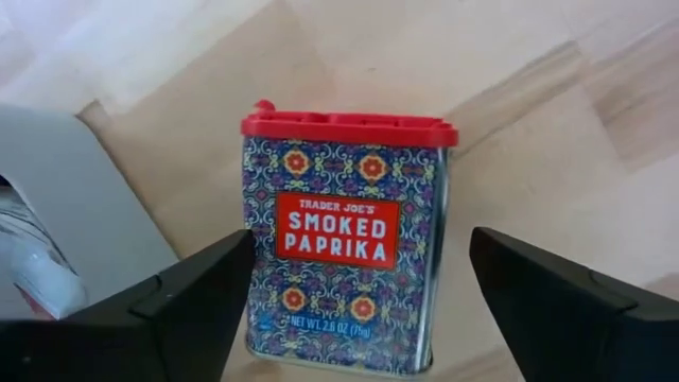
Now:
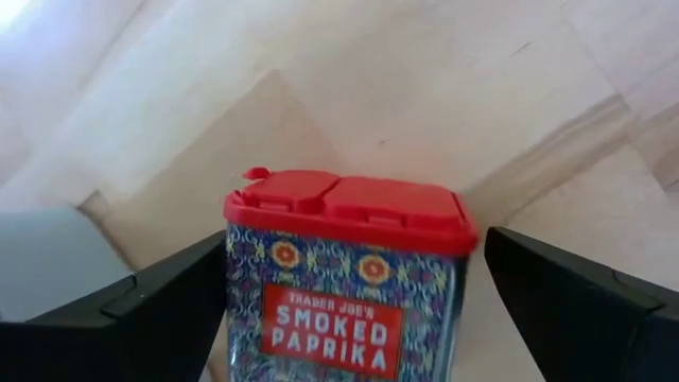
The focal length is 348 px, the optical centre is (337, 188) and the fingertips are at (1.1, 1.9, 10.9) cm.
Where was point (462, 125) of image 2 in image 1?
[442, 57]
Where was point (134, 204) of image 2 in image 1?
[132, 117]
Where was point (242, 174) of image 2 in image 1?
[253, 103]
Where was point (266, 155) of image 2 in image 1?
[265, 78]
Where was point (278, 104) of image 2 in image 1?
[281, 27]
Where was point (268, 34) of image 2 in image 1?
out of view
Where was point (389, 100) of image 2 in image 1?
[381, 30]
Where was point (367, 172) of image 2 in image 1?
[357, 102]
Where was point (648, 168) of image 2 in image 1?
[593, 105]
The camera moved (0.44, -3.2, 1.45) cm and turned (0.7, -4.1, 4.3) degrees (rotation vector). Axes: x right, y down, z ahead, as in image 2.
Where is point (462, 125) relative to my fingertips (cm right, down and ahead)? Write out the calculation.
Match in image 1: (442, 57)
Lens distortion: small
Without the rotation = (442, 57) rotated by (-0.7, 4.1, -4.3) degrees = (459, 50)
Shift in y = 50 - 125 = -75 px
Pixels from centre = 50 - 188 = -138 px
Depth = (focal length * move down - pixels from centre * move ahead) / shift = (348 * (-3.2) - (-138) * 1.45) / (-75) = (-1113.6 - (-200.1)) / (-75) = -913.5 / (-75) = 12.2 cm
Right of the camera = (x - centre x) * depth / focal length = (462 - 337) * 12.2 / 348 = 4.4 cm
Down from the camera = (y - centre y) * depth / focal length = (125 - 188) * 12.2 / 348 = -2.2 cm
From the fingertips = (right, down, depth) - fingertips = (4.4, -2.2, 12.2) - (1.1, 1.9, 10.9) = (3.3, -4.1, 1.3) cm
Would the fingertips close on that exact spot? no
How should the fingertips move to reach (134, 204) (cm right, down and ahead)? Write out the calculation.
Match in image 1: (132, 117)
Lens distortion: small
Without the rotation = (132, 117) rotated by (-0.7, 4.1, -4.3) degrees = (160, 138)
Shift in y = 138 - 204 = -66 px
Pixels from centre = 138 - 188 = -50 px
Depth = (focal length * move down - pixels from centre * move ahead) / shift = (348 * (-3.2) - (-50) * 1.45) / (-66) = (-1113.6 - (-72.5)) / (-66) = -1041.1 / (-66) = 15.8 cm
Right of the camera = (x - centre x) * depth / focal length = (134 - 337) * 15.8 / 348 = -9.2 cm
Down from the camera = (y - centre y) * depth / focal length = (204 - 188) * 15.8 / 348 = 0.7 cm
From the fingertips = (right, down, depth) - fingertips = (-9.2, 0.7, 15.8) - (1.1, 1.9, 10.9) = (-10.3, -1.2, 4.9) cm
Would the fingertips close on that exact spot? no
